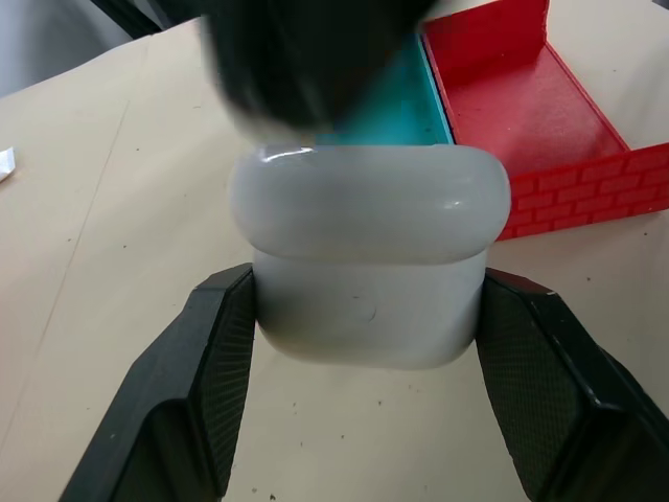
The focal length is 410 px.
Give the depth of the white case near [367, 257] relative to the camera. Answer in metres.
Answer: Looks like 0.080 m.
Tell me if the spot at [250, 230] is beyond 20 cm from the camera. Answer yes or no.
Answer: no
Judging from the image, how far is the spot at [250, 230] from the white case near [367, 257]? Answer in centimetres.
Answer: It comes to 2.4 cm.
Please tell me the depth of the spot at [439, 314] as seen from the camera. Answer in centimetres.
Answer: 8.4 cm from the camera.
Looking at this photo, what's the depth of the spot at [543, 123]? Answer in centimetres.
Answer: Depth: 24.7 cm.
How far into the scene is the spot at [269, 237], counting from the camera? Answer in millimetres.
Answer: That's 81 mm.
